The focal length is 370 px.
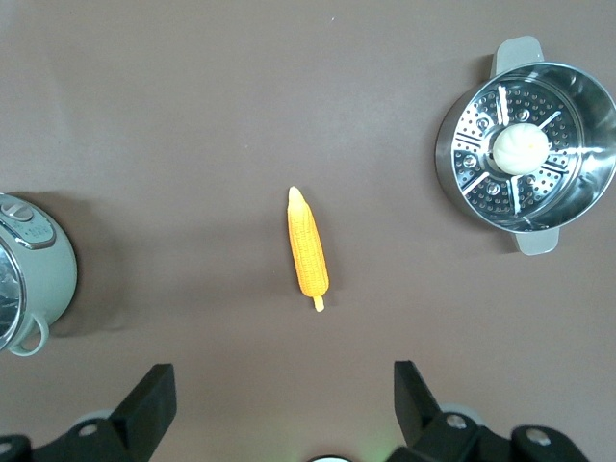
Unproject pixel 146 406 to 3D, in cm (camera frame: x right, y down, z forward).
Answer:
(-5.5, 5.8, 12.3)

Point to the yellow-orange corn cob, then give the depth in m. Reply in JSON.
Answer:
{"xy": [309, 252], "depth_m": 0.575}

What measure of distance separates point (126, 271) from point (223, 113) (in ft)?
1.039

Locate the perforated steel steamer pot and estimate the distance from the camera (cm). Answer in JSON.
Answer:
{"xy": [519, 96], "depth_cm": 57.5}

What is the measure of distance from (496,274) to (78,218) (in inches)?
27.94

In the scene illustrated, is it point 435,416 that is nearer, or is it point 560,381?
point 435,416

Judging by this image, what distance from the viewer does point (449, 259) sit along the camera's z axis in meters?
0.619

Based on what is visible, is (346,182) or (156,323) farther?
(156,323)

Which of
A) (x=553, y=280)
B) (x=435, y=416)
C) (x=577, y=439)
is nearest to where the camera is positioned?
(x=435, y=416)

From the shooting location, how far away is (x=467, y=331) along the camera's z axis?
2.104 feet

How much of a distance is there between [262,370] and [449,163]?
465 millimetres

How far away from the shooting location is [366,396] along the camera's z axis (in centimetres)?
66.4

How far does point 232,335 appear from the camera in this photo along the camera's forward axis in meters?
0.650

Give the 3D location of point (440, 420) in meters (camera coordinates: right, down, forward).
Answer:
(0.037, 0.054, 0.106)

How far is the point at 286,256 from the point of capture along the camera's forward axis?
0.627 meters

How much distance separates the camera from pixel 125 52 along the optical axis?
1.887 feet

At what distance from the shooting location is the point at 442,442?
9.5 cm

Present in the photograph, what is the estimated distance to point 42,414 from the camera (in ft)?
2.259

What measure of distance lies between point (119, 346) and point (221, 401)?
0.683 feet
